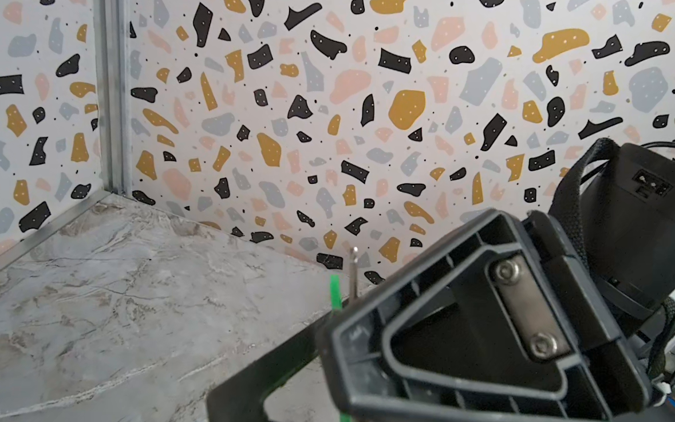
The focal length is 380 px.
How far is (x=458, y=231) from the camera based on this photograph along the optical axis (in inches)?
4.20

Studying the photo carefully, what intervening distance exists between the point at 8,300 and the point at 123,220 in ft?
0.680

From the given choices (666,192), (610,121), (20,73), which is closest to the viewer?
(666,192)

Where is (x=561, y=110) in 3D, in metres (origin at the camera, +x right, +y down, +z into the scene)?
(0.358, -0.147, 0.612)

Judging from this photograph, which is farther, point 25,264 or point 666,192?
point 25,264

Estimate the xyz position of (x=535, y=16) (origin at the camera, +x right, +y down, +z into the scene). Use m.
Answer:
(0.288, -0.261, 0.569)

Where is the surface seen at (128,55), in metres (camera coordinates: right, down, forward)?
(-0.352, -0.241, 0.681)

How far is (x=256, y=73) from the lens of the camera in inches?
26.08

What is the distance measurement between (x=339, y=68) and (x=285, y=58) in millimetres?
89

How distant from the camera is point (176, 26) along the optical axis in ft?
2.135

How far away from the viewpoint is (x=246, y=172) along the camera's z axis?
740 millimetres

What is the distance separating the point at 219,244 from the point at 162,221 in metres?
0.109

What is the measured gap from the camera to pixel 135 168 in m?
0.773

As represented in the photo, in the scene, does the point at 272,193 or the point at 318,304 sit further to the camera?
the point at 272,193

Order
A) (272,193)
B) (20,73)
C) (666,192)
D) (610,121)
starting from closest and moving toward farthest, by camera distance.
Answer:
1. (666,192)
2. (20,73)
3. (610,121)
4. (272,193)

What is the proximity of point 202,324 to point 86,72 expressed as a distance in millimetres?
428

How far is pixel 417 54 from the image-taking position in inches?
24.13

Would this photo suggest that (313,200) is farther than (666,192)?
Yes

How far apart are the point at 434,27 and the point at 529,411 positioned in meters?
0.596

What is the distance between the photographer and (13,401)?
398mm

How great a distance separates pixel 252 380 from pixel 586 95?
0.675 m

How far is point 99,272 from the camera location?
0.568 m

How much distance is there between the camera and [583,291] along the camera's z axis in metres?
0.116
